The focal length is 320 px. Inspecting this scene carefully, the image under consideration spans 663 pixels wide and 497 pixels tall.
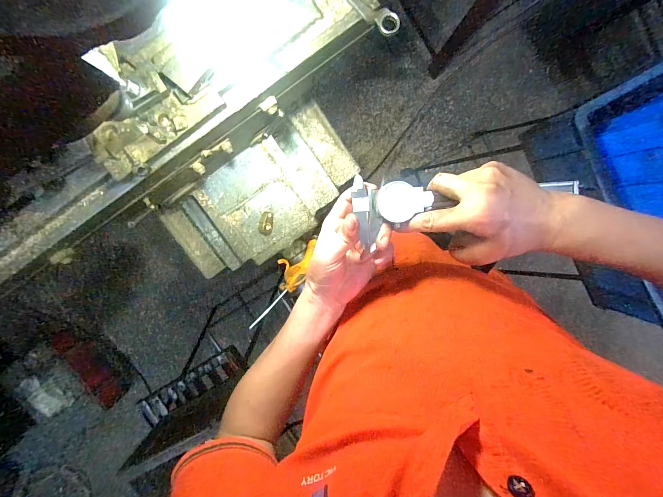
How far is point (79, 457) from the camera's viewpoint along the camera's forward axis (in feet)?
4.40

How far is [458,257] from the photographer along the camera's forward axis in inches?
11.94

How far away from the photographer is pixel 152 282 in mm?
1371

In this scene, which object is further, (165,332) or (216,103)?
(165,332)

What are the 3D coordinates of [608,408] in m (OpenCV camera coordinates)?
(0.165, 0.095, 0.188)

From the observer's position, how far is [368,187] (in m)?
0.30

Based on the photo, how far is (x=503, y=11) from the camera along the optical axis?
1.10 metres

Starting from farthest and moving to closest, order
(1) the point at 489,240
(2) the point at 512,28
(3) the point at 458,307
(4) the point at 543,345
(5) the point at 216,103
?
(2) the point at 512,28 → (5) the point at 216,103 → (3) the point at 458,307 → (1) the point at 489,240 → (4) the point at 543,345

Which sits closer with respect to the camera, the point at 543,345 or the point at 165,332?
the point at 543,345

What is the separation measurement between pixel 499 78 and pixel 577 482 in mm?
1433

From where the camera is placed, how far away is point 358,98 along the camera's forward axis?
125.4 cm

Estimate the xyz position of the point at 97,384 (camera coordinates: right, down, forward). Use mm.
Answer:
(-992, 576, 1338)

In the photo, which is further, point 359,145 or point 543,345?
point 359,145

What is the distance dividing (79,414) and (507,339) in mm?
1701

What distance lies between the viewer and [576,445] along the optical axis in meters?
0.17

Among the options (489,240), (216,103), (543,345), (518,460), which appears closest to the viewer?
(518,460)

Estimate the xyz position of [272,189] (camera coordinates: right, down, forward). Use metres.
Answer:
(-0.117, -0.118, 0.625)

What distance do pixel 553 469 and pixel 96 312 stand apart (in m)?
1.61

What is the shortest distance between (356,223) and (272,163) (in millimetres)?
380

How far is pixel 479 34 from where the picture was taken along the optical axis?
1.16 metres

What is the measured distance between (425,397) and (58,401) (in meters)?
1.59

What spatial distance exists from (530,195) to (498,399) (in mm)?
168

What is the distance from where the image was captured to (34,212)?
44.7 centimetres
